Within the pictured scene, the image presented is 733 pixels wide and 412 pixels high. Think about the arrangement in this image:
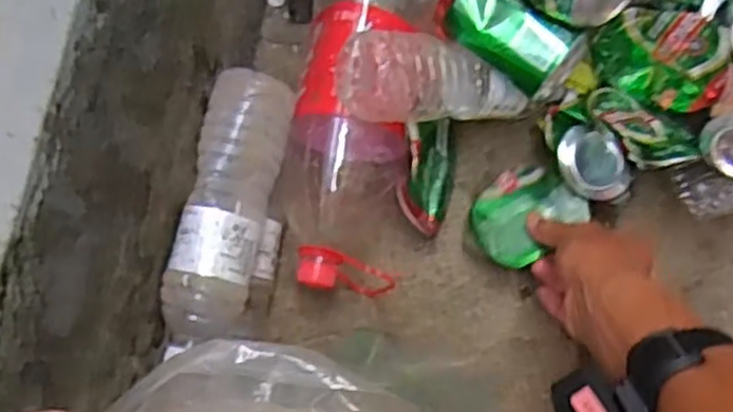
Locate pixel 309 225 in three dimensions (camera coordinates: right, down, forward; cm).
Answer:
(-4.4, 1.6, 62.9)

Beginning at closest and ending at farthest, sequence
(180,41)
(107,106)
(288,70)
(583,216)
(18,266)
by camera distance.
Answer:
1. (18,266)
2. (107,106)
3. (180,41)
4. (583,216)
5. (288,70)

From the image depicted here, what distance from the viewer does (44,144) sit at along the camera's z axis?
387 mm

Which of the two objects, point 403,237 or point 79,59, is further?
point 403,237

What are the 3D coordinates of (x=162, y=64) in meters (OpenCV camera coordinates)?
(-0.129, -0.089, 0.520)

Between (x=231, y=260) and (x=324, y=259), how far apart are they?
0.275 feet

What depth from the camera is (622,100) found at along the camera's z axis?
63.9cm

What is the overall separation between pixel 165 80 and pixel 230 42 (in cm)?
13.8

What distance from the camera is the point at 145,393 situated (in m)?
0.386

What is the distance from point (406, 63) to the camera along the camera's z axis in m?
0.561

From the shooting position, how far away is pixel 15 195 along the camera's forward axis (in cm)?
37.3

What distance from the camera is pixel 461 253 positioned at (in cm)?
67.7

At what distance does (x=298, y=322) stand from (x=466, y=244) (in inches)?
6.23

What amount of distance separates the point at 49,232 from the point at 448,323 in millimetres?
359

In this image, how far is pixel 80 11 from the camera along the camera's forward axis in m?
0.401

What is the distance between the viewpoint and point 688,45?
0.574 m

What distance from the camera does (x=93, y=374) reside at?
19.21 inches

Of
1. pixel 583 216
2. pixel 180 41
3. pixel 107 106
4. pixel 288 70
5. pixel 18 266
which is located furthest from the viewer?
pixel 288 70

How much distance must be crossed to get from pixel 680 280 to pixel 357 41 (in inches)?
13.69

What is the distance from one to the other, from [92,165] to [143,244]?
0.352 ft

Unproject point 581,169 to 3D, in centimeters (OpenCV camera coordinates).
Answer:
(17.6, -3.0, 64.0)

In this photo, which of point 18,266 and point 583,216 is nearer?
point 18,266

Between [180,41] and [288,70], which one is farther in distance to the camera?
[288,70]
